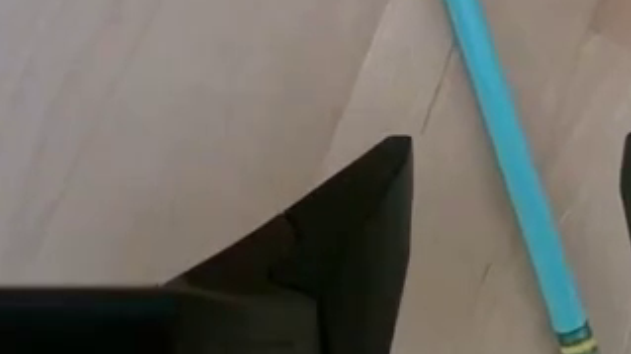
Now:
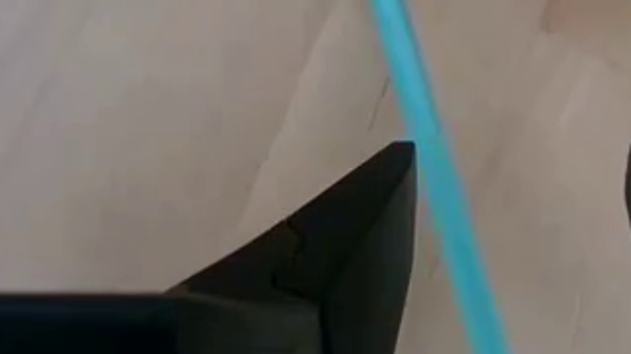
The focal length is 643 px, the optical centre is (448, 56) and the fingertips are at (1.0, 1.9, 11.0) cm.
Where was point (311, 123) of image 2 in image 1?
[364, 128]
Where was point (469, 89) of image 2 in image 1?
[520, 92]
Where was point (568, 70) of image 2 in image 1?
[620, 71]
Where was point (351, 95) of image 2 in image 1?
[403, 100]
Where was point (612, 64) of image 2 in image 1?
out of view
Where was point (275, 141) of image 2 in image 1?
[329, 146]
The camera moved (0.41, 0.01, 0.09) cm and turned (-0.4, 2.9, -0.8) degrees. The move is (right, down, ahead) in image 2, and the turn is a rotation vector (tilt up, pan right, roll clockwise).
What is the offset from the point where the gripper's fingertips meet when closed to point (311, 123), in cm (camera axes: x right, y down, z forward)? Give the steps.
Same point in image 1: (364, 128)
Lens distortion: small
With the camera's turn undone = (364, 128) rotated by (0.4, -2.9, 0.8) degrees = (330, 123)
Shift in x = 330 - 311 = 19 px
Pixels from centre = 330 - 448 = -118 px
Depth = (focal length · move right - pixels from centre · move ahead) / shift = (643 · 0.41 - (-118) · 0.09) / 19 = (263.63 - (-10.62)) / 19 = 274.25 / 19 = 14.4 cm
Right of the camera = (x - centre x) · depth / focal length = (311 - 448) · 14.4 / 643 = -3.1 cm
Down from the camera = (y - centre y) · depth / focal length = (123 - 56) · 14.4 / 643 = 1.5 cm
From the fingertips = (right, down, depth) - fingertips = (-3.1, 1.5, 14.4) - (1.0, 1.9, 11.0) = (-4.1, -0.4, 3.4) cm
Would the fingertips close on that exact spot? no
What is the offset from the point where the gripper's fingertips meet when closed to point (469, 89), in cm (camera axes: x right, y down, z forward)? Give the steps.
Same point in image 1: (520, 92)
Lens distortion: small
With the camera's turn undone = (520, 92) rotated by (0.4, -2.9, 0.8) degrees = (487, 88)
Shift in x = 487 - 469 = 18 px
Pixels from centre = 487 - 448 = 39 px
Depth = (focal length · move right - pixels from centre · move ahead) / shift = (643 · 0.41 - 39 · 0.09) / 18 = (263.63 - 3.51) / 18 = 260.12 / 18 = 14.5 cm
Right of the camera = (x - centre x) · depth / focal length = (469 - 448) · 14.5 / 643 = 0.5 cm
Down from the camera = (y - centre y) · depth / focal length = (89 - 56) · 14.5 / 643 = 0.7 cm
From the fingertips = (right, down, depth) - fingertips = (0.5, 0.7, 14.5) - (1.0, 1.9, 11.0) = (-0.5, -1.2, 3.5) cm
Would the fingertips close on that exact spot? no
